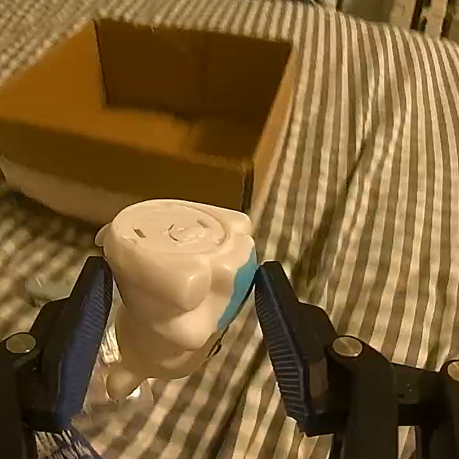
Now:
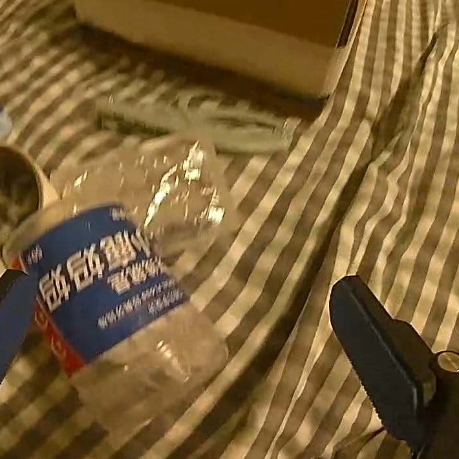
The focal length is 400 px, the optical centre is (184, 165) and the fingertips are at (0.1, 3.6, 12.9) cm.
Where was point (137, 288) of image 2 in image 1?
out of view
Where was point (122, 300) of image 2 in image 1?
out of view
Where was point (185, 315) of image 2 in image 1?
out of view
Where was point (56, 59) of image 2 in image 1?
out of view
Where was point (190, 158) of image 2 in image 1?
[107, 342]
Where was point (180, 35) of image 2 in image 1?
[97, 208]
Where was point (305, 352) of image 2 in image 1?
out of view
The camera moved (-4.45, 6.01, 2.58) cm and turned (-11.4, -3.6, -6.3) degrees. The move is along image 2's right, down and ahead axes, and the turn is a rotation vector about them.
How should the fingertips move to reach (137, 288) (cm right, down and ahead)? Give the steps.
Match in image 1: out of view, so can't triangulate
Estimated depth ~ 13.7 cm
Right of the camera ~ -1.7 cm
Down from the camera ~ 4.4 cm
From the fingertips = (right, down, depth) - fingertips = (-1.7, 4.4, 13.7) - (0.1, 3.6, 12.9) = (-1.8, 0.8, 0.8) cm
Between the fingers? maybe
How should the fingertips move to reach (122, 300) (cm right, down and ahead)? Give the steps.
Match in image 1: out of view, so can't triangulate
Estimated depth ~ 13.3 cm
Right of the camera ~ -2.2 cm
Down from the camera ~ 4.7 cm
From the fingertips = (right, down, depth) - fingertips = (-2.2, 4.7, 13.3) - (0.1, 3.6, 12.9) = (-2.3, 1.1, 0.4) cm
Between the fingers? maybe
